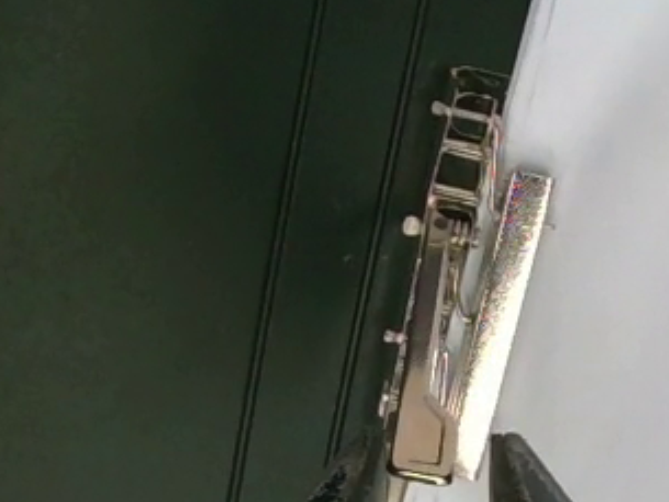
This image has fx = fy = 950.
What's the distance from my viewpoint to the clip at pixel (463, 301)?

Approximately 19.7 cm.

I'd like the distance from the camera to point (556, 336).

Approximately 20.6 cm.

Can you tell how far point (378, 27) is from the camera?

Approximately 18.8 cm.

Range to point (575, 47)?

Approximately 19.2 cm.

